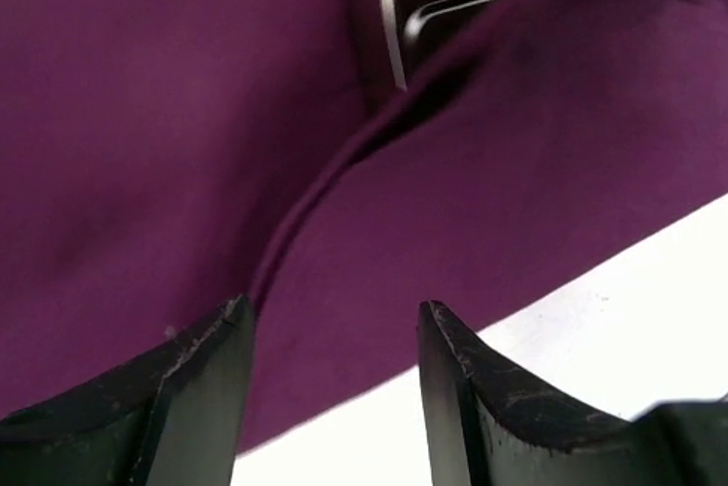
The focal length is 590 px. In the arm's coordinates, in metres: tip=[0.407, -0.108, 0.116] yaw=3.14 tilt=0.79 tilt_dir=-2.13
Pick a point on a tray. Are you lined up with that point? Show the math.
Tray: at (397, 14)
Going straight down, the gripper lands at: (227, 238)
Error right in the image ≈ 0.057 m
Error up in the image ≈ 0.083 m
Image right, in the arm's axes = (cos(yaw), sin(yaw)) = (cos(3.14), sin(3.14)) = (-1.000, 0.002)
Image up, in the arm's axes = (-sin(yaw), cos(yaw)) = (-0.002, -1.000)
Move = error right * image right + error up * image up = 0.057 * (-1.000, 0.002) + 0.083 * (-0.002, -1.000) = (-0.057, -0.083) m
Target = tip + move = (0.407, -0.108) + (-0.057, -0.083) = (0.350, -0.191) m
Distance to move = sqrt((-0.057)^2 + (-0.083)^2) = 0.101 m
Lined up (within 0.02 m)? 0.101 >= 0.02, so no
